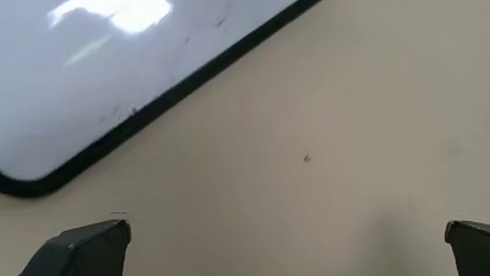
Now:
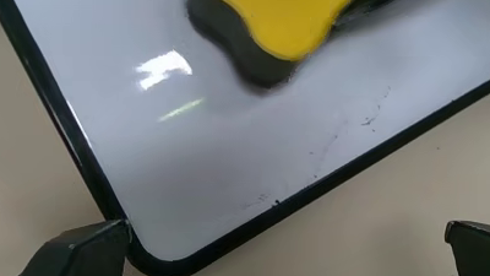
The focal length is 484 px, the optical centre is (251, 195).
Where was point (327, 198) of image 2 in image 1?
[188, 102]
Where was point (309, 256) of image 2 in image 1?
[174, 159]
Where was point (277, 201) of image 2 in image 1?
[134, 110]
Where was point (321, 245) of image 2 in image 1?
[185, 147]
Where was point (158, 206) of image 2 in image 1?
[9, 128]
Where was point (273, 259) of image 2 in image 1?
[139, 166]
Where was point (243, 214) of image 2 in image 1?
[101, 126]
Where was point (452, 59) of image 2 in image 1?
out of view
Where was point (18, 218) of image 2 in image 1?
out of view
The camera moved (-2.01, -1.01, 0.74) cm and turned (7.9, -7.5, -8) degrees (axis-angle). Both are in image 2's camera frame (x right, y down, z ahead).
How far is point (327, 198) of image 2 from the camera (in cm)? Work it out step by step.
In image 1: (188, 102)
Lens distortion: small
Corrected for the turn = (188, 102) rotated by (-7.9, 7.5, 8) degrees = (261, 167)
Shift in x = 261 - 327 = -66 px
Pixels from centre = 261 - 251 = 10 px
Depth = (focal length × move right - pixels from centre × move ahead) / shift = (484 × (-2.01) - 10 × 0.74) / (-66) = (-972.84 - 7.4) / (-66) = -980.24 / (-66) = 14.9 cm
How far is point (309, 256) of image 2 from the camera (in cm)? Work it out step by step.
In image 1: (174, 159)
Lens distortion: small
Corrected for the turn = (174, 159) rotated by (-7.9, 7.5, 8) degrees = (239, 220)
Shift in x = 239 - 309 = -70 px
Pixels from centre = 239 - 251 = -12 px
Depth = (focal length × move right - pixels from centre × move ahead) / shift = (484 × (-2.01) - (-12) × 0.74) / (-70) = (-972.84 - (-8.88)) / (-70) = -963.96 / (-70) = 13.8 cm
